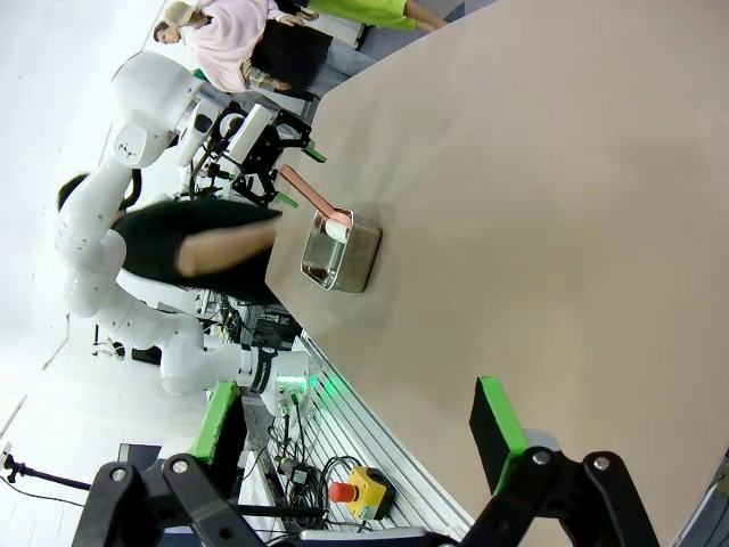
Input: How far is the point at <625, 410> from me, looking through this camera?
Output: 9.4 in
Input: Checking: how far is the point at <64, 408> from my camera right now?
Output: 111.4 in
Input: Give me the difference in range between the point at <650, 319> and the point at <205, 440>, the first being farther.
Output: 5.3 in
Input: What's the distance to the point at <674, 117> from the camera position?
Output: 9.4 in
